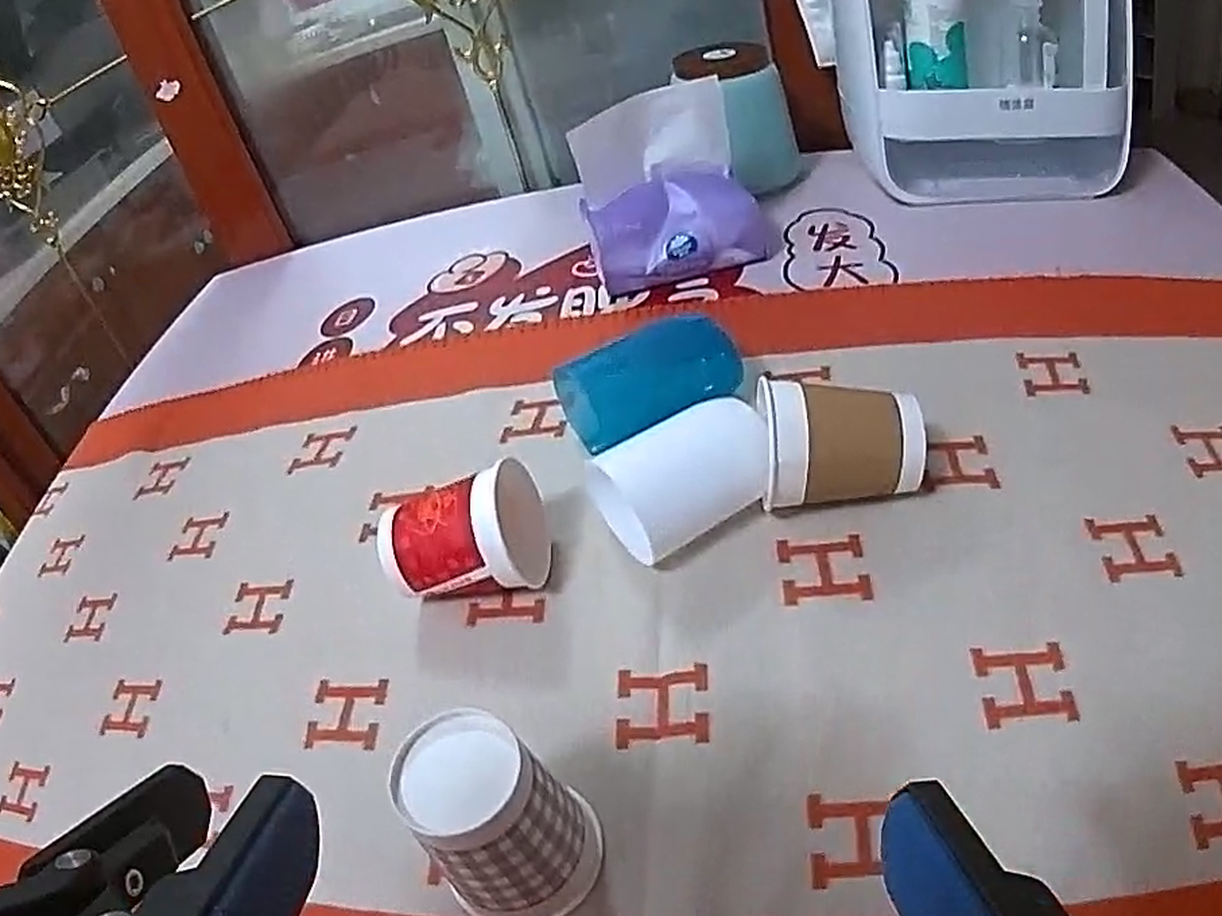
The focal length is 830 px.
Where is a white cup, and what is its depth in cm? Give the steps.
Pixel: (679, 478)
Endpoints: (655, 425), (717, 526)
Span in the image = sqrt((717 - 655)^2 + (526 - 425)^2) = 119 px
True span: about 6.4 cm
Depth = focal length * true span / span in the image = 830 * 6.4 / 119 = 44.6 cm
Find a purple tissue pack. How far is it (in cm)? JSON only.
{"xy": [686, 224], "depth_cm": 62.5}
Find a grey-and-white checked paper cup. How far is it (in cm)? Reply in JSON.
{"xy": [513, 843], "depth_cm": 30.5}
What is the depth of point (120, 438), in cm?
74.4
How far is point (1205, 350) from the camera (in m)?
0.469
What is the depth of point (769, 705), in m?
0.391
